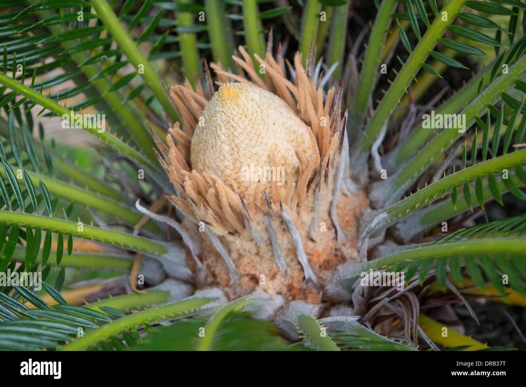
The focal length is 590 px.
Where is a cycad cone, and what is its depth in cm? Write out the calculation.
Position in the image: (254, 203)
Opposite edges: (240, 47), (290, 299)
Size in the image = √((290 - 240)² + (299 - 47)²) = 257 px
Physical size ≈ 25.0 cm
Distance = focal length × physical size / size in the image = 590 × 25.0 / 257 = 57.4 cm
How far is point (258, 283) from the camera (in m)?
0.607
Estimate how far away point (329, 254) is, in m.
0.607
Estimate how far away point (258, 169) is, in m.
0.554
